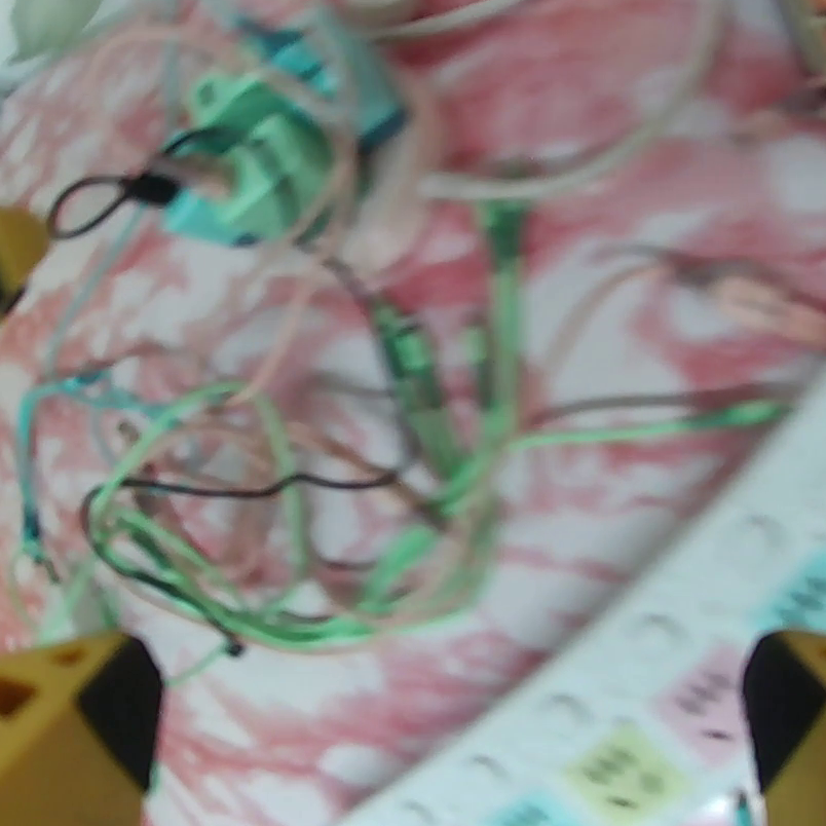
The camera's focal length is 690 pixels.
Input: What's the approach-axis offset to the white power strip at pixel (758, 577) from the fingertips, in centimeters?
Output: 6.8 centimeters
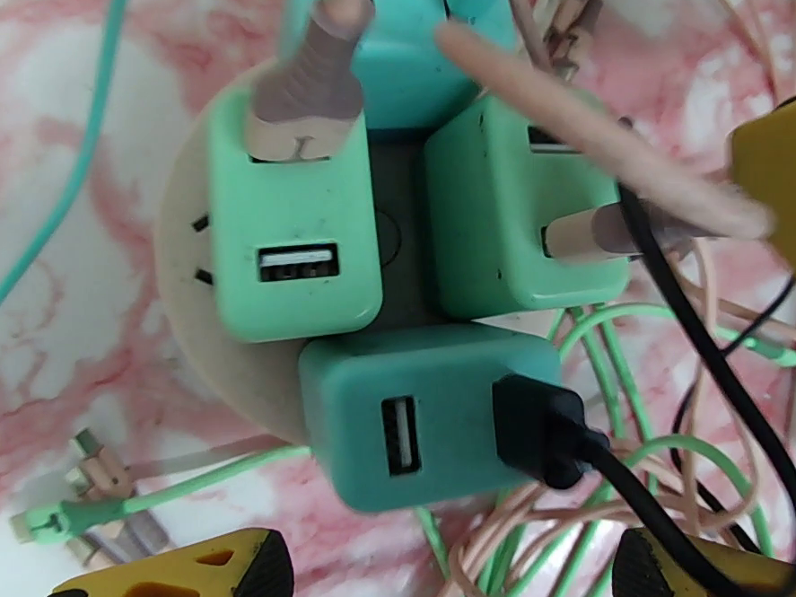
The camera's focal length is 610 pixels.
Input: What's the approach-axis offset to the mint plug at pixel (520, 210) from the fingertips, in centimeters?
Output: 3.3 centimeters
